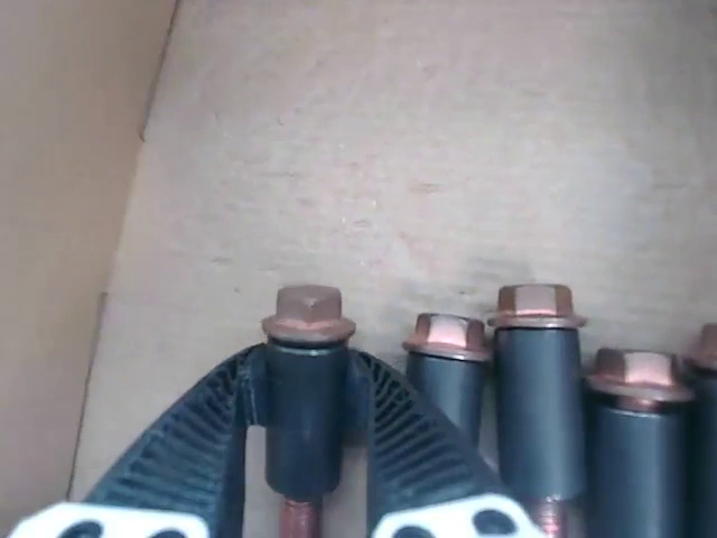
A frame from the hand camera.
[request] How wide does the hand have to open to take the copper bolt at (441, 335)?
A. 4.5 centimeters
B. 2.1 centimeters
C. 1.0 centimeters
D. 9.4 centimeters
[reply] C
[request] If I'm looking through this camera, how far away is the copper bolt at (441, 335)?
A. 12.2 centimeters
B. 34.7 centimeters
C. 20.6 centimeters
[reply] A
